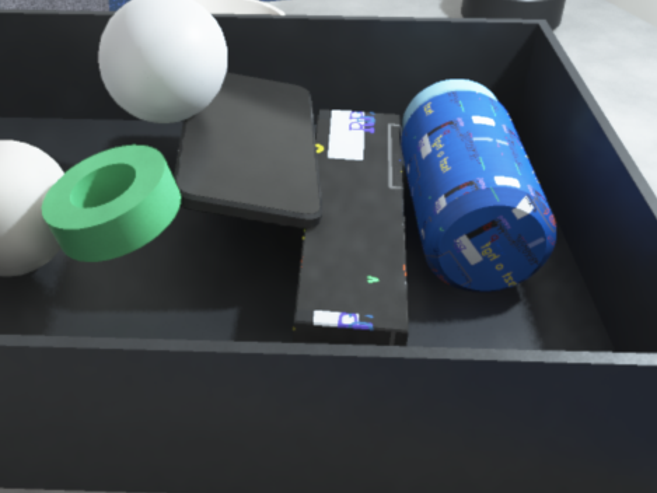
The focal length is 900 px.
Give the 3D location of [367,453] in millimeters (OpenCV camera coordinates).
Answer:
(14, 76, 335)

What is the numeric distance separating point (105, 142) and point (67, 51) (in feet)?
0.20

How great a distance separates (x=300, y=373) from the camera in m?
0.31

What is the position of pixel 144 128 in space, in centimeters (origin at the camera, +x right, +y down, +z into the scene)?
(-11.8, -7.6, 56.9)

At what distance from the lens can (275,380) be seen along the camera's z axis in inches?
12.26

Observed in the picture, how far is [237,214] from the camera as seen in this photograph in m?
0.41

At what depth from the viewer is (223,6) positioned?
0.67 metres

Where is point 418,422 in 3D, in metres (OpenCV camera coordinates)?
(0.031, 0.062, 0.326)

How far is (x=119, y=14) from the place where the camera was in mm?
441

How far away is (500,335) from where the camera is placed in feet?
1.41

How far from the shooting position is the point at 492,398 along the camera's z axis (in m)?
0.32

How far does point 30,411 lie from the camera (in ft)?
1.04

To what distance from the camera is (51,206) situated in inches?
15.43

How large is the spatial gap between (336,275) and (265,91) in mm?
164
